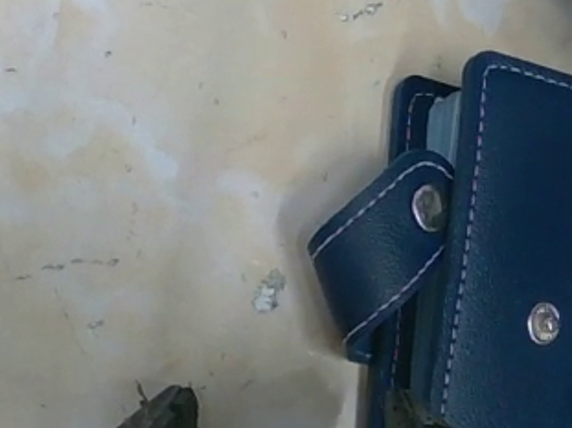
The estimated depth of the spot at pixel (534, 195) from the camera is 161 mm.
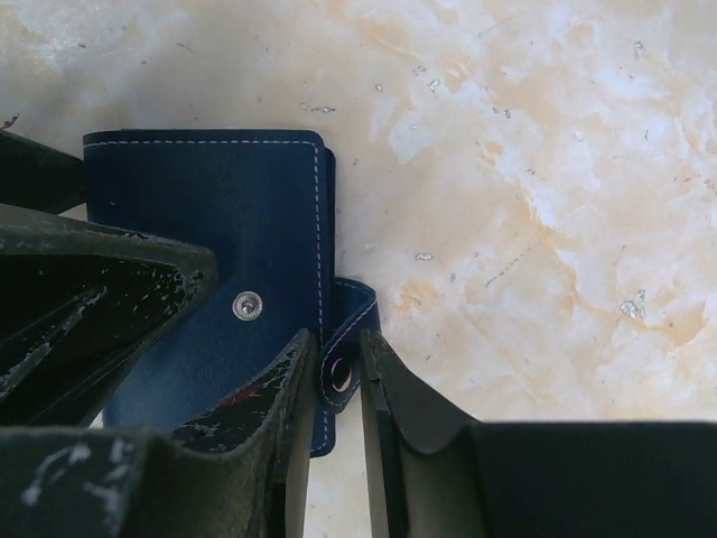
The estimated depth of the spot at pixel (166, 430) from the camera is 146 mm.
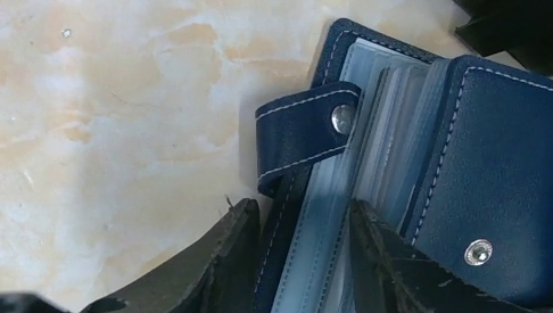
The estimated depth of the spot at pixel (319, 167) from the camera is 147 mm.
